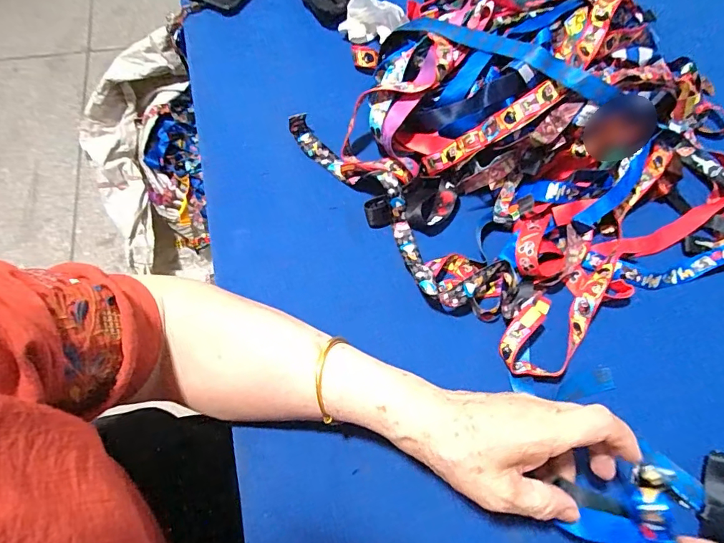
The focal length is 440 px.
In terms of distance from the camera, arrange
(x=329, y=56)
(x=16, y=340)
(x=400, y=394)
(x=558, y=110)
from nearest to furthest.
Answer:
(x=16, y=340) < (x=400, y=394) < (x=558, y=110) < (x=329, y=56)

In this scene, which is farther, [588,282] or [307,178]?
[307,178]

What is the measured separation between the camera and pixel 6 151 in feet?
4.55

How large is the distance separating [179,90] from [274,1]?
0.52 meters

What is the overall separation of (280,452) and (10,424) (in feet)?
0.62

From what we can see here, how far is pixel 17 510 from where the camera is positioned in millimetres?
211

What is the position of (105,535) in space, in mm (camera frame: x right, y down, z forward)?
(-137, 141, 245)

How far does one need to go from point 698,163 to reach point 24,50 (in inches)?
77.93

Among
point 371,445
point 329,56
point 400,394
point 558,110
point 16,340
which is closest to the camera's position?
point 16,340

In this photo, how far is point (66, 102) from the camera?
147.9cm

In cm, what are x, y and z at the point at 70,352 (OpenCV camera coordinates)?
(-17.3, 4.9, 27.5)

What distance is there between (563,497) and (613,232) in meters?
0.28

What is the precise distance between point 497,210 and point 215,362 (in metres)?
0.30

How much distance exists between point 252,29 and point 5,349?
0.47 meters

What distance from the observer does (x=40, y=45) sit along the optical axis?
159.4 centimetres

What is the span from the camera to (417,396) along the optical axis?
1.020 feet

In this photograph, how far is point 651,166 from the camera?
442 mm

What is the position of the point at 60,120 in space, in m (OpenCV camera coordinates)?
(-0.907, -0.456, 1.394)

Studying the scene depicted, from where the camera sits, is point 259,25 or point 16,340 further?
point 259,25

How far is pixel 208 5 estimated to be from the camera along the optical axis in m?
0.56

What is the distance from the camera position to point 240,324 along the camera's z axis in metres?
0.34

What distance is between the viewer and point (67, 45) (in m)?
1.58

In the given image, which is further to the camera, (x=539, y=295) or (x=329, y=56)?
(x=329, y=56)
